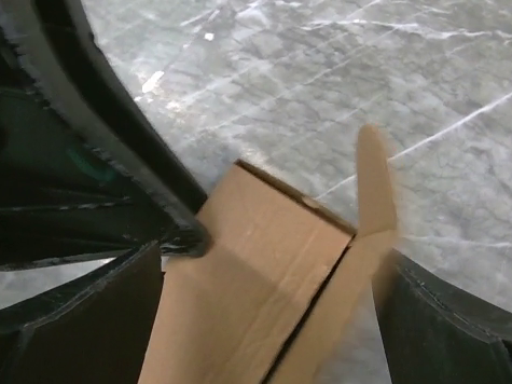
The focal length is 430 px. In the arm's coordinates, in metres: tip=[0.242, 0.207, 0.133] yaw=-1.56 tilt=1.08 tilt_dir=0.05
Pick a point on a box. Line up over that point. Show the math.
Box: pixel (253, 315)
Spot straight below the gripper: (270, 257)
Gap right in the picture ≈ -0.006 m
Gap up in the picture ≈ -0.023 m
Picture right, in the arm's axes = (cos(yaw), sin(yaw)) = (cos(-1.56), sin(-1.56)) = (0.011, -1.000)
Picture up, in the arm's axes = (-sin(yaw), cos(yaw)) = (1.000, 0.011)
Move = gap right × picture right + gap up × picture up = -0.006 × (0.011, -1.000) + (-0.023) × (1.000, 0.011) = (-0.023, 0.006) m
Target = tip + move = (0.242, 0.207) + (-0.023, 0.006) = (0.219, 0.213) m
Length of the move = √((-0.023)² + 0.006²) = 0.024 m
Already lined up (within 0.02 m)? 0.024 ≥ 0.02, so no
